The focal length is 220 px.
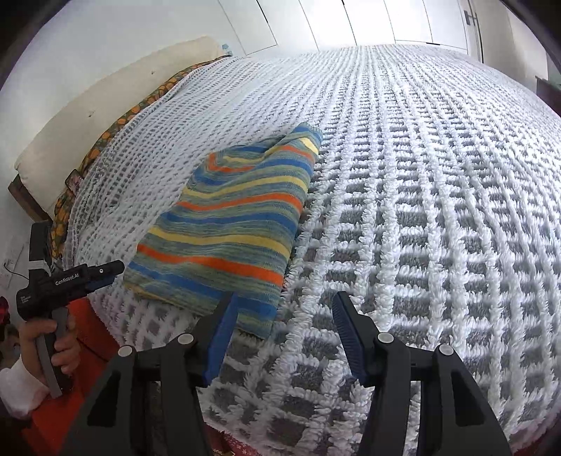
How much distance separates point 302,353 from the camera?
13.3 centimetres

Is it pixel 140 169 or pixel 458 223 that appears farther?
pixel 140 169

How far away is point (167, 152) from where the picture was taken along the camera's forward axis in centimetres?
52.5

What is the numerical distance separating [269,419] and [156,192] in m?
0.461

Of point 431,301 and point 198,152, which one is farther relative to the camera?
point 198,152

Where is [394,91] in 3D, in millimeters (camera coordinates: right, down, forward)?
(257, -344, 363)

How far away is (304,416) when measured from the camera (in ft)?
0.341

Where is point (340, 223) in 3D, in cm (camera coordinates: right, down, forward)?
(5.3, -1.6, 19.7)

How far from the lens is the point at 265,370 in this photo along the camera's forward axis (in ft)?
0.432

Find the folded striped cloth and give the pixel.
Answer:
(231, 225)

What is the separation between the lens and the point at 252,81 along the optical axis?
2.584 ft

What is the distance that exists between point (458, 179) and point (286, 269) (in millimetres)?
213

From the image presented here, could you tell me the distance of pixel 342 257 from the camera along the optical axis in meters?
0.174

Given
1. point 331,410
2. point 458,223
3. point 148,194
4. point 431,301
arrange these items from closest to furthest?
point 331,410, point 431,301, point 458,223, point 148,194

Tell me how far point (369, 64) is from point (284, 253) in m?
0.850

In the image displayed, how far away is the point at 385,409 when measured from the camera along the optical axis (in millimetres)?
44

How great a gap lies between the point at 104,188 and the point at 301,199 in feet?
2.059

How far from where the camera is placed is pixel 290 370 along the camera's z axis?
127 millimetres
